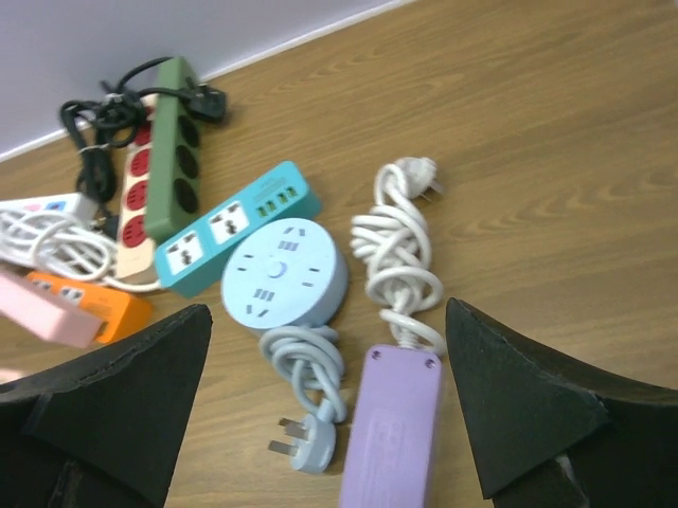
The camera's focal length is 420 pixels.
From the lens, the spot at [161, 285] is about 366 millimeters away.
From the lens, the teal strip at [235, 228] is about 368 millimeters away.
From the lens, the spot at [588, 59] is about 359 millimeters away.
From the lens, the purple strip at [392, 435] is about 254 millimeters away.
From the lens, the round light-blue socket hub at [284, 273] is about 324 millimeters away.
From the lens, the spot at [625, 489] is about 58 millimeters away.
